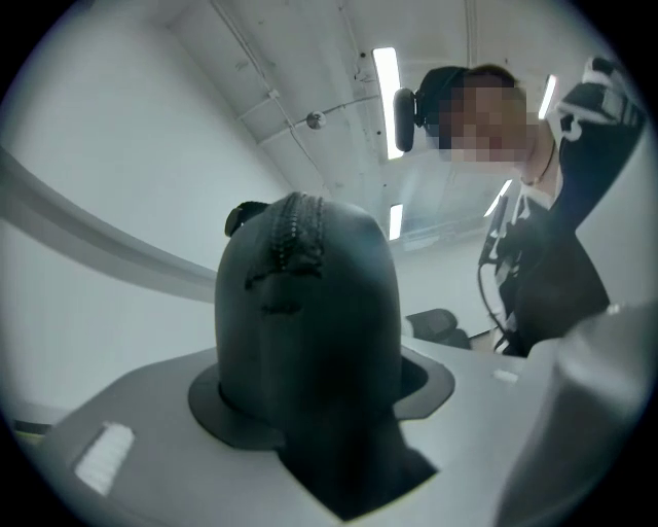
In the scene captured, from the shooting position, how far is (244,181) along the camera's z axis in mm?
1122

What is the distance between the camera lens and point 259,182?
1.325 metres

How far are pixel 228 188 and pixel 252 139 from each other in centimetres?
85.9

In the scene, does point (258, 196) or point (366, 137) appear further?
point (366, 137)

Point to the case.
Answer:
(307, 300)

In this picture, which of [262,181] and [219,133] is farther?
[262,181]

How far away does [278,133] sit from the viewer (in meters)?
1.360

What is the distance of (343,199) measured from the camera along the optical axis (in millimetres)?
2488

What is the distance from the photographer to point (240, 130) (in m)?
1.120

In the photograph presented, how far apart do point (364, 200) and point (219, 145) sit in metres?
2.244

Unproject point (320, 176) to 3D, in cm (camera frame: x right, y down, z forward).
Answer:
(-10.3, -119.3, 198.5)

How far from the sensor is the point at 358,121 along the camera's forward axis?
1.383 meters

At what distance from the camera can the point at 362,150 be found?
1735 mm

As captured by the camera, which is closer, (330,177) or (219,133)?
(219,133)

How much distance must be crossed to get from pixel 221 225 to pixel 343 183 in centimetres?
189.2

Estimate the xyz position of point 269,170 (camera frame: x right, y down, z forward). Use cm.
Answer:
(-64.8, -103.5, 153.1)

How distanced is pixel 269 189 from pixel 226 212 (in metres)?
0.697

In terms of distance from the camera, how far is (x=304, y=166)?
5.932 feet
